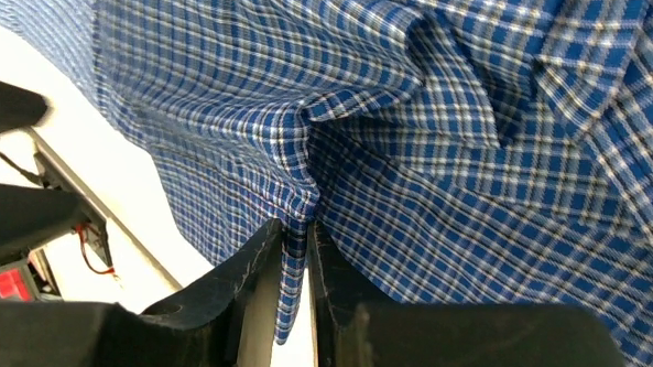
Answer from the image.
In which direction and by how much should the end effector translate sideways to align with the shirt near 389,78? 2.9 cm right
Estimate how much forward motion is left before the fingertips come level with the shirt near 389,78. 2.2 cm
